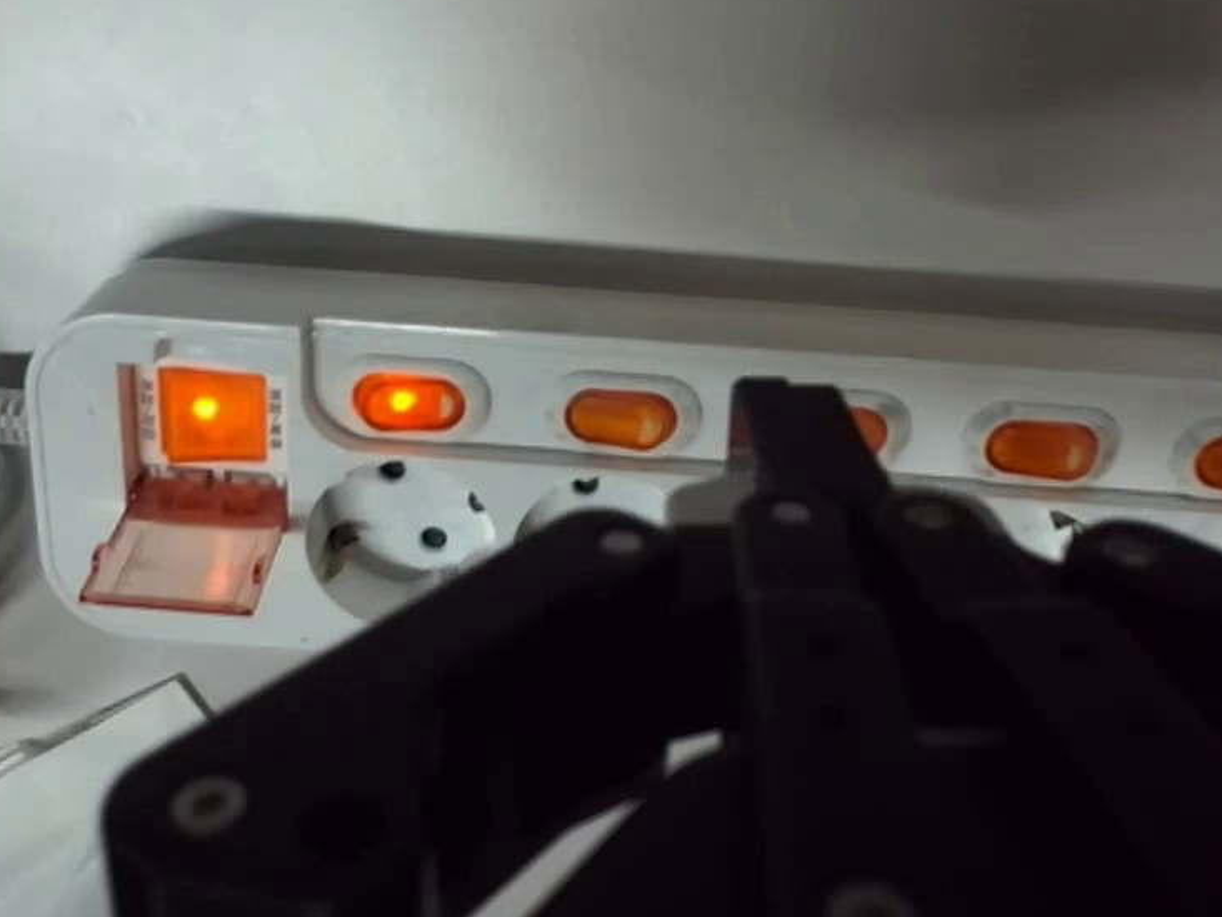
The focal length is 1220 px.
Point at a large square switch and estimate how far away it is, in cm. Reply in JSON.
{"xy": [215, 415], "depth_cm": 24.6}
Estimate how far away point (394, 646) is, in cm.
10.3
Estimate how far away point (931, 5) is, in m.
0.248
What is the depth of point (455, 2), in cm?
24.9
